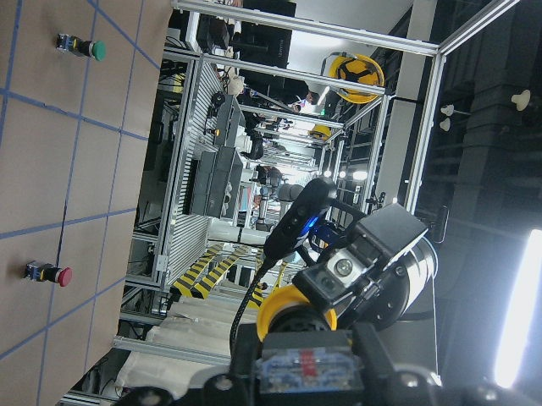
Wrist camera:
The spot at (x=185, y=242) has a depth from the camera of 240.5 centimetres.
The spot at (x=135, y=101) is at a depth of 116.7 centimetres.
Along the camera's viewing axis, the spot at (x=146, y=13) is 112.5 centimetres out.
The range from the camera to the spot at (x=428, y=299) is 41.2 centimetres.
Between the spot at (x=199, y=178) and the spot at (x=336, y=29), the one more in the foreground is the spot at (x=336, y=29).
The spot at (x=135, y=101) and the spot at (x=336, y=29) sit about 70.9 centimetres from each other.
The estimated depth of the spot at (x=417, y=224) from the camera is 25.1 centimetres.
